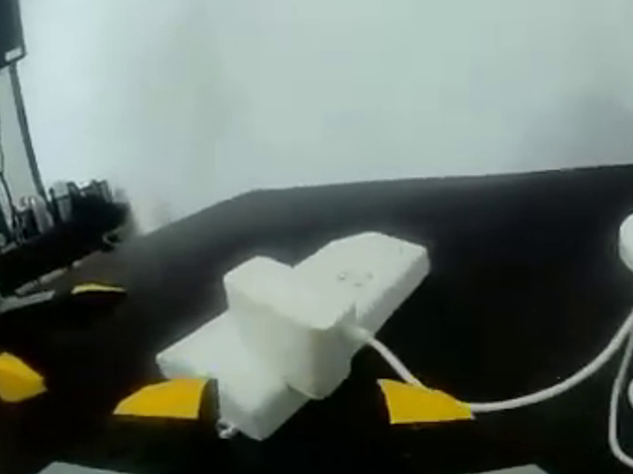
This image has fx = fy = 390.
<question>How much farther from the camera is the surface at (75, 27) than the surface at (525, 185)?</question>
<answer>66.1 cm</answer>
<question>Of the surface at (55, 226) and the surface at (312, 306), which one is farther from the camera?</question>
<answer>the surface at (55, 226)</answer>
<question>I'd like the distance from the camera to the surface at (307, 165).</question>
<answer>78.2 cm</answer>
<question>how far is it the surface at (307, 165) to the surface at (312, 306)</question>
<answer>63.3 cm</answer>
<question>does the surface at (441, 27) exceed 100 cm in distance from the camera</question>
<answer>no</answer>
<question>The surface at (180, 38) — depth?</question>
<answer>84.5 cm</answer>
<question>how far the surface at (75, 27) from the surface at (180, 38)</question>
<answer>71.2 cm</answer>
